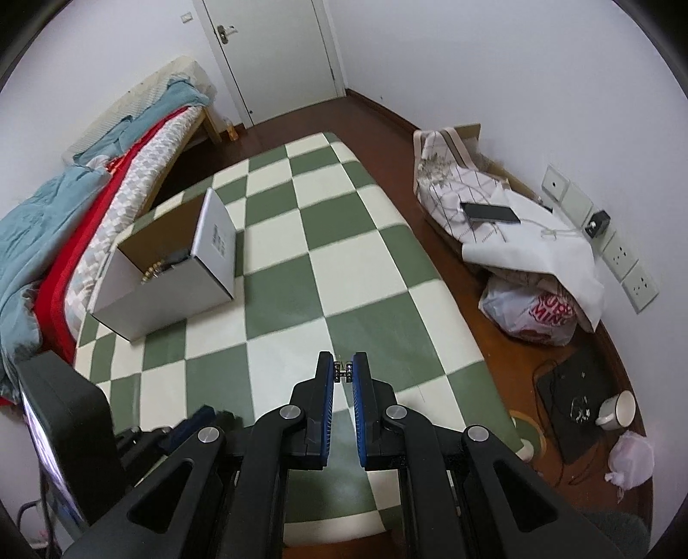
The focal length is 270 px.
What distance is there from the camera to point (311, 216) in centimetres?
30.5

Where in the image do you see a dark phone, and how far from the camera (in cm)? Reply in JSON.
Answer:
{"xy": [490, 212], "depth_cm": 56.8}

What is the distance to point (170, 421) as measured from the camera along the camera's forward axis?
19.5 cm

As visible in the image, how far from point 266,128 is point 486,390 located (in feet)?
7.328

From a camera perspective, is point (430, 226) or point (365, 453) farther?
point (430, 226)

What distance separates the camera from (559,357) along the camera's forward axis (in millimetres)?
519

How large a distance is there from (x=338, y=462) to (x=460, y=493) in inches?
5.20

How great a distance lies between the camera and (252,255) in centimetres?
28.9

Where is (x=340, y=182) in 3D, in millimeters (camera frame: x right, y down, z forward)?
(-2, -147, 334)

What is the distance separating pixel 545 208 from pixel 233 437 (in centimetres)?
80.6

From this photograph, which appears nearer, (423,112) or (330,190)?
(330,190)

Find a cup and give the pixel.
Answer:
(617, 408)

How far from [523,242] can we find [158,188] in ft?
4.134

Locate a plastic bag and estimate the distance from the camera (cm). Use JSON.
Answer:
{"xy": [529, 310], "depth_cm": 48.8}

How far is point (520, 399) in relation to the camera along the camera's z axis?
500 mm

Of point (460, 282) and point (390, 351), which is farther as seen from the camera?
point (460, 282)

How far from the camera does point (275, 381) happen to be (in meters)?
0.204

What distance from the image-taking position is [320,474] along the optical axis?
0.157m

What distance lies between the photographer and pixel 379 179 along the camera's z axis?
1.064 metres

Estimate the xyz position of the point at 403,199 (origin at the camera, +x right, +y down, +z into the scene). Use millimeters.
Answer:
(235, -360, 962)
